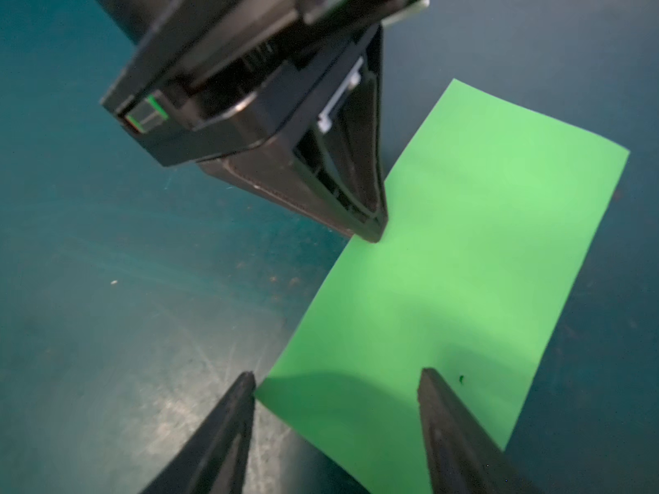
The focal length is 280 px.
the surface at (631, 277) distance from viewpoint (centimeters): 15
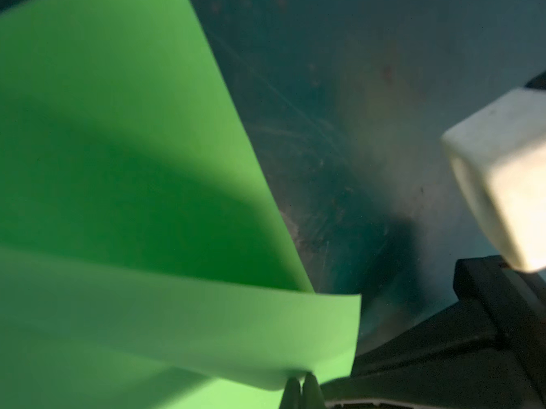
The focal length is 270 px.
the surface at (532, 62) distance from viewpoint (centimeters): 13
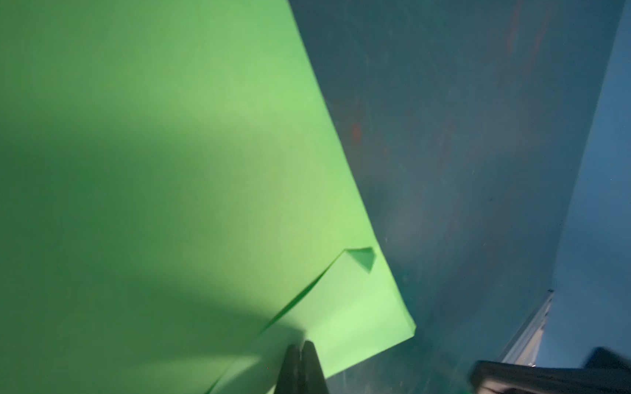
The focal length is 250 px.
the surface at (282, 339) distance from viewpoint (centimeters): 9
